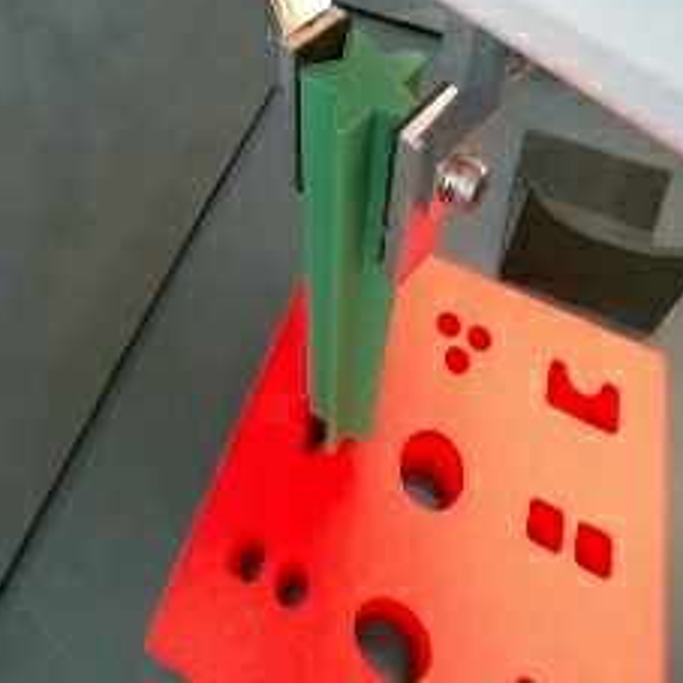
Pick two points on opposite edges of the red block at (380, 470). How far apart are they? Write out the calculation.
True size ~ 24.8 cm
Edge pixels: (221, 470), (663, 470)
Size in pixels = 663 - 221 = 442 px
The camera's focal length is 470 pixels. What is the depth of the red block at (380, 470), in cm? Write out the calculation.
Distance from the camera = focal length * true size / size in pixels = 470 * 24.8 / 442 = 26.4 cm
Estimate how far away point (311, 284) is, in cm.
17.0
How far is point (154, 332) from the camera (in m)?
0.358
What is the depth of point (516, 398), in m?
0.281
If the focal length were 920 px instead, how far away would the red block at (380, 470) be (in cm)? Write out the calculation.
Distance from the camera = focal length * true size / size in pixels = 920 * 24.8 / 442 = 51.6 cm
